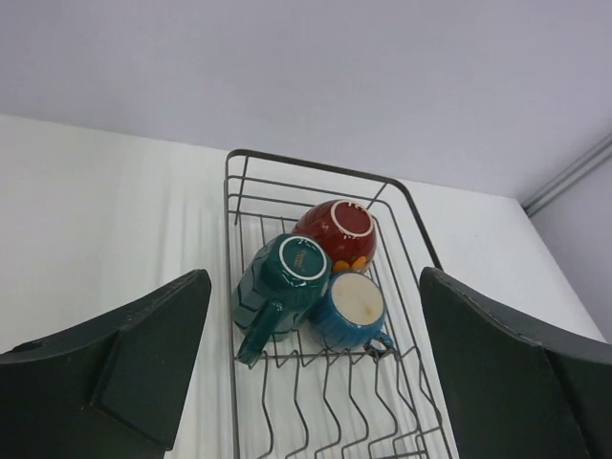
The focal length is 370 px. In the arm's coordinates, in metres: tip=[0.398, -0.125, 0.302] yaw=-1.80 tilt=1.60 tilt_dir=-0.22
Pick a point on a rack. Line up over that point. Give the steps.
Rack: at (309, 401)
Where the gripper would land: (199, 436)
Error right in the picture ≈ 0.110 m
Error up in the picture ≈ 0.045 m
Picture right, in the arm's axes = (cos(yaw), sin(yaw)) = (cos(-1.80), sin(-1.80)) = (-0.227, -0.974)
Picture up, in the arm's axes = (-sin(yaw), cos(yaw)) = (0.974, -0.227)
Move = error right * picture right + error up * picture up = 0.110 * (-0.227, -0.974) + 0.045 * (0.974, -0.227) = (0.019, -0.117) m
New position = tip + move = (0.398, -0.125) + (0.019, -0.117) = (0.417, -0.242) m
Length of the move = sqrt(0.019^2 + (-0.117)^2) = 0.119 m
Lined up already (within 0.02 m)? 0.119 >= 0.02, so no
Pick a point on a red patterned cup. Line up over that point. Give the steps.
Red patterned cup: at (340, 224)
Where the gripper would land: (199, 436)
Error right in the picture ≈ 0.104 m
Error up in the picture ≈ 0.211 m
Picture right, in the arm's axes = (cos(yaw), sin(yaw)) = (cos(-1.80), sin(-1.80)) = (-0.227, -0.974)
Picture up, in the arm's axes = (-sin(yaw), cos(yaw)) = (0.974, -0.227)
Move = error right * picture right + error up * picture up = 0.104 * (-0.227, -0.974) + 0.211 * (0.974, -0.227) = (0.182, -0.149) m
New position = tip + move = (0.398, -0.125) + (0.182, -0.149) = (0.580, -0.274) m
Length of the move = sqrt(0.182^2 + (-0.149)^2) = 0.235 m
Lined up already (within 0.02 m)? 0.235 >= 0.02, so no
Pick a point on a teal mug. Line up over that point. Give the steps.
Teal mug: at (283, 282)
Where the gripper would land: (199, 436)
Error right in the picture ≈ 0.033 m
Error up in the picture ≈ 0.100 m
Picture right, in the arm's axes = (cos(yaw), sin(yaw)) = (cos(-1.80), sin(-1.80)) = (-0.227, -0.974)
Picture up, in the arm's axes = (-sin(yaw), cos(yaw)) = (0.974, -0.227)
Move = error right * picture right + error up * picture up = 0.033 * (-0.227, -0.974) + 0.100 * (0.974, -0.227) = (0.090, -0.055) m
New position = tip + move = (0.398, -0.125) + (0.090, -0.055) = (0.488, -0.180) m
Length of the move = sqrt(0.090^2 + (-0.055)^2) = 0.105 m
Lined up already (within 0.02 m)? 0.105 >= 0.02, so no
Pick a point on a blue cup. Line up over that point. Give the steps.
Blue cup: at (347, 317)
Where the gripper would land: (199, 436)
Error right in the picture ≈ 0.116 m
Error up in the picture ≈ 0.104 m
Picture right, in the arm's axes = (cos(yaw), sin(yaw)) = (cos(-1.80), sin(-1.80)) = (-0.227, -0.974)
Picture up, in the arm's axes = (-sin(yaw), cos(yaw)) = (0.974, -0.227)
Move = error right * picture right + error up * picture up = 0.116 * (-0.227, -0.974) + 0.104 * (0.974, -0.227) = (0.075, -0.137) m
New position = tip + move = (0.398, -0.125) + (0.075, -0.137) = (0.473, -0.262) m
Length of the move = sqrt(0.075^2 + (-0.137)^2) = 0.156 m
Lined up already (within 0.02 m)? 0.156 >= 0.02, so no
